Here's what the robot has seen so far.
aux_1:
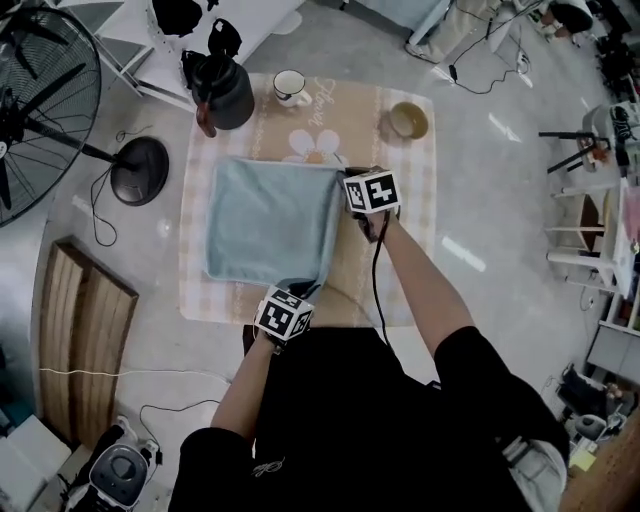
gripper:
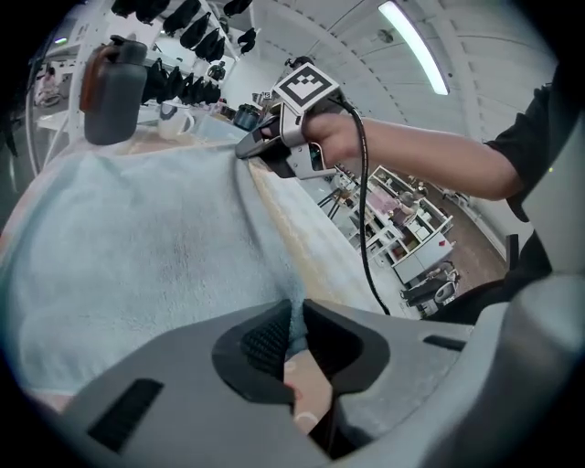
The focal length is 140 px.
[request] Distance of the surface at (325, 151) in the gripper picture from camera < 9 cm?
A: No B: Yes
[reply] A
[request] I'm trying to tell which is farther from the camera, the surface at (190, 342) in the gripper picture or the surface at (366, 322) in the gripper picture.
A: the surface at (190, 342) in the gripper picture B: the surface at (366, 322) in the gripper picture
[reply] B
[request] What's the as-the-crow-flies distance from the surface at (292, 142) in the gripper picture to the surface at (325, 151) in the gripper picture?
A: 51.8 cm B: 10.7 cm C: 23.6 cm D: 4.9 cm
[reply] D
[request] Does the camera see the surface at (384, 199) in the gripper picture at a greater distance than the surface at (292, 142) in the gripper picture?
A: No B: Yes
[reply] B
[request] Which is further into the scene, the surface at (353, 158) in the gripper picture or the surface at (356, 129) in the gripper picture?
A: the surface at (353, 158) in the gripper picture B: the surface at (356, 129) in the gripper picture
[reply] A
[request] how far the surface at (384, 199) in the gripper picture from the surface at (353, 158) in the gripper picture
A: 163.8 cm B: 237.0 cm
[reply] B
